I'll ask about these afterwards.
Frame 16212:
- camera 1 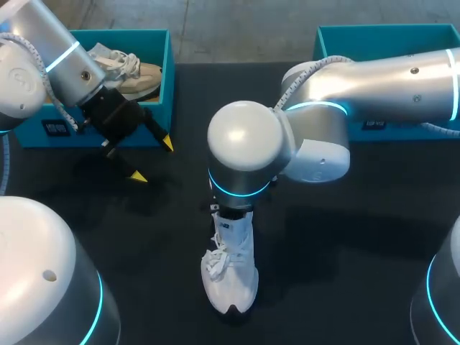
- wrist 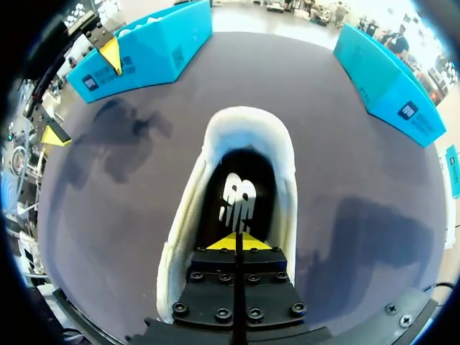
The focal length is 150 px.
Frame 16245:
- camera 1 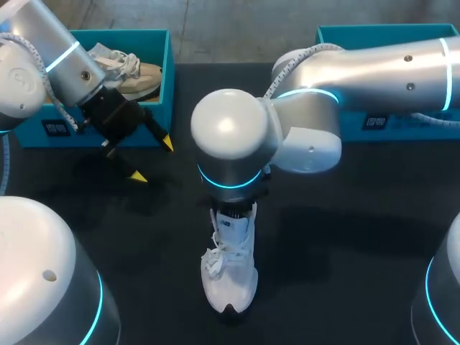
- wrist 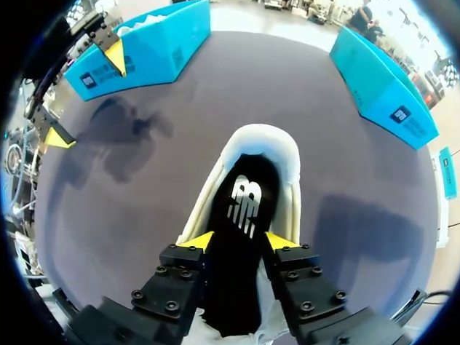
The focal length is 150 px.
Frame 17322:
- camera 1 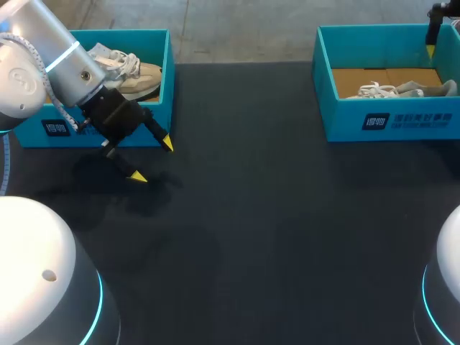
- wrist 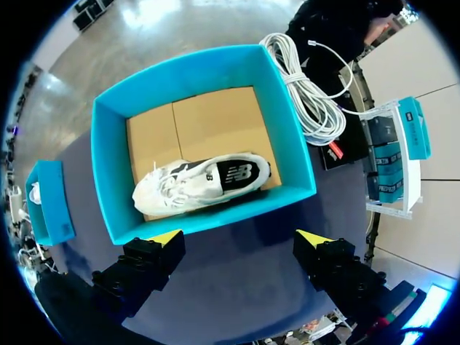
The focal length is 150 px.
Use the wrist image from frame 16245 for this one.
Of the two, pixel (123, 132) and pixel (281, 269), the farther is pixel (123, 132).
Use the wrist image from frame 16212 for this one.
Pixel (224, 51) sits 290 millimeters from the camera.
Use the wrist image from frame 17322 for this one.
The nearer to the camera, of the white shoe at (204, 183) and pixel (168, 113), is the white shoe at (204, 183).
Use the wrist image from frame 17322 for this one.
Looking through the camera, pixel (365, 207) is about 369 millimeters away.
